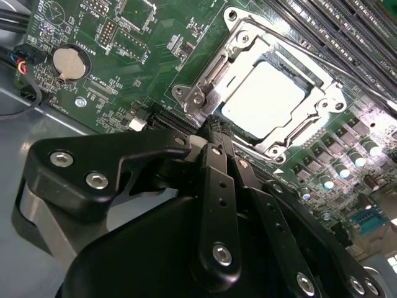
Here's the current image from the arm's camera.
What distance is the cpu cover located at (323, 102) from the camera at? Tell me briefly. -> 15.9 cm or so.
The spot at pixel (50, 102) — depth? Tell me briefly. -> 17.3 cm or so.
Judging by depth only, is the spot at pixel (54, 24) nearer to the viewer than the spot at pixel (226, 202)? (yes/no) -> No.
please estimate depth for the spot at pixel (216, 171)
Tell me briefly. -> Maybe 9.9 cm.
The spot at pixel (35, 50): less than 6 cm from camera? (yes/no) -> No.
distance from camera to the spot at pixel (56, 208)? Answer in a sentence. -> I'd say 6.8 cm.
